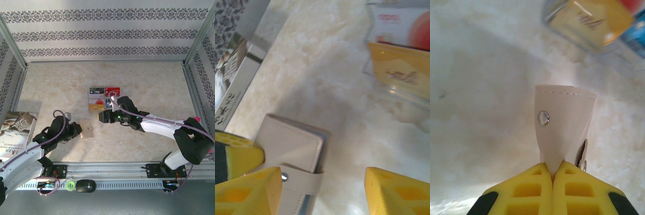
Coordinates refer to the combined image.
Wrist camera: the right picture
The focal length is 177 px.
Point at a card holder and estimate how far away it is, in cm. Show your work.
Location: (562, 130)
Edges: (561, 161), (566, 86)
Span in pixels = √((566 − 561)² + (161 − 86)²) = 75 px
Physical span ≈ 3.5 cm
Depth = focal length × physical span / span in pixels = 177 × 3.5 / 75 = 8.3 cm
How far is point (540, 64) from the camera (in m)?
0.180
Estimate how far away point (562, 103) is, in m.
0.080
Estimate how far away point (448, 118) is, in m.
0.126
